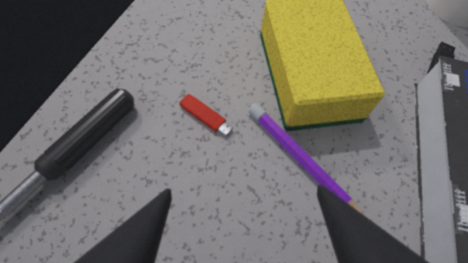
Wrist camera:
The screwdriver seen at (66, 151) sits 4.4 inches from the gripper's fingertips.
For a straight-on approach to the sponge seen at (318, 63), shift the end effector 1.9 inches right and 1.3 inches up.
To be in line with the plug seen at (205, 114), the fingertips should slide 1.0 inches left.
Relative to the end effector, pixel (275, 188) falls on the right.
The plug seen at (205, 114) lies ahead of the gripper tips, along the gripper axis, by 3.4 inches.
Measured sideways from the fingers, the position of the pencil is 1.4 inches right.
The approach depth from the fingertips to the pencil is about 2.6 inches.
